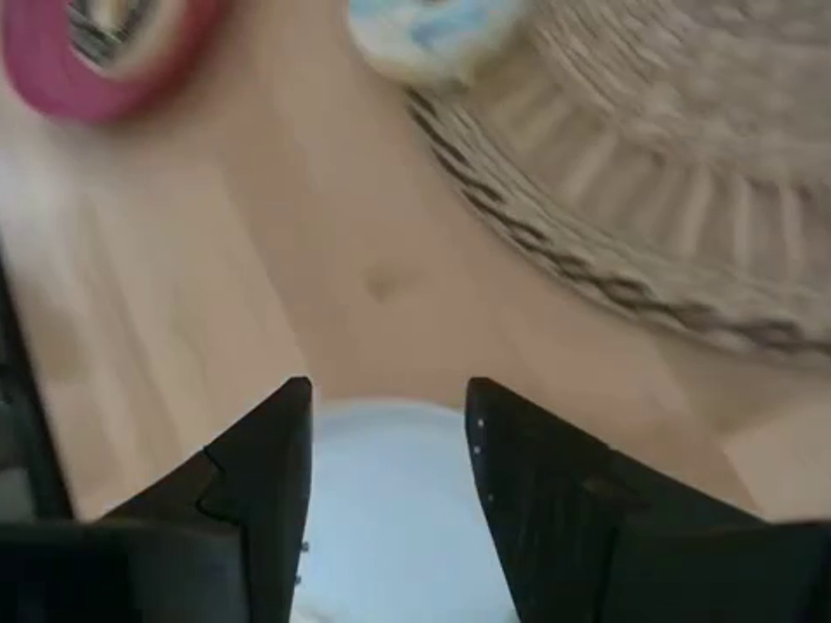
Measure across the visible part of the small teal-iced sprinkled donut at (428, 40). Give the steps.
True span ≈ 6.7 cm
Edge pixels: (355, 43), (508, 43)
Apparent span = 508 - 355 = 153 px
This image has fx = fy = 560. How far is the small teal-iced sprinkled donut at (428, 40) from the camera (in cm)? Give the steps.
Distance = focal length · true span / apparent span = 560 · 6.7 / 153 = 24.5 cm
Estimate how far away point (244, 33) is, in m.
0.33
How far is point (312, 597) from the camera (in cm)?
25.9
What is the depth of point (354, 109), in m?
0.29
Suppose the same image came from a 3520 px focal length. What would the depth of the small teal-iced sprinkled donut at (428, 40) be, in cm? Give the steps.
Distance = focal length · true span / apparent span = 3520 · 6.7 / 153 = 154.1 cm
